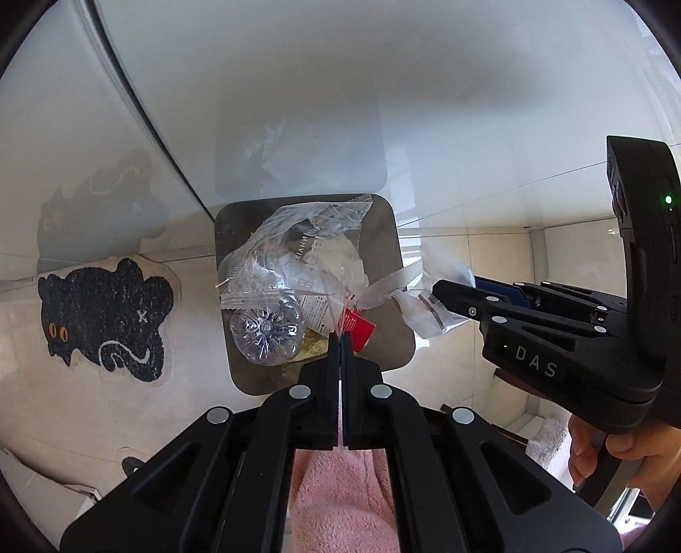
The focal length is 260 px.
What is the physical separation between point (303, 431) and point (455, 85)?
15.6 centimetres

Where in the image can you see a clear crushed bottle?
(266, 332)

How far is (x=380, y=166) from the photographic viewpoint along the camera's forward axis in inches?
8.30

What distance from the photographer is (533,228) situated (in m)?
0.906

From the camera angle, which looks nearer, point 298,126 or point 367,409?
point 367,409

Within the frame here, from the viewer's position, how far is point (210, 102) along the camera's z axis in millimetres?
91

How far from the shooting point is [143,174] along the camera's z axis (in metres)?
0.139

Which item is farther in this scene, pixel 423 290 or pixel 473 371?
pixel 473 371

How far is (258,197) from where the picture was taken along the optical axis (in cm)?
25.2

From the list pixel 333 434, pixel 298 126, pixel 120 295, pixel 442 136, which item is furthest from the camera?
pixel 120 295

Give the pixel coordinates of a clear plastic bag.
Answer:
(298, 243)

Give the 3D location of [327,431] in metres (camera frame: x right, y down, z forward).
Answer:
(-0.004, 0.045, 0.065)

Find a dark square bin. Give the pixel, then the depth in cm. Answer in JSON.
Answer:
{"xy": [404, 340], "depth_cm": 28.4}

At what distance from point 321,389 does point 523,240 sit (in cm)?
115.8

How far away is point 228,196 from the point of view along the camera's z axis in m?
0.233

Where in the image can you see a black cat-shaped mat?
(102, 315)

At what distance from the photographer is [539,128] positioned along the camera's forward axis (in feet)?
0.404

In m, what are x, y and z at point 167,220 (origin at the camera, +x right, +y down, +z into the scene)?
(-0.219, -0.066, 0.273)

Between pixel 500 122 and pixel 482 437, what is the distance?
17.3 cm

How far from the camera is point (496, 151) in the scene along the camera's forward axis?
173 mm

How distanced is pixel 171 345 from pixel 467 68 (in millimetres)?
696
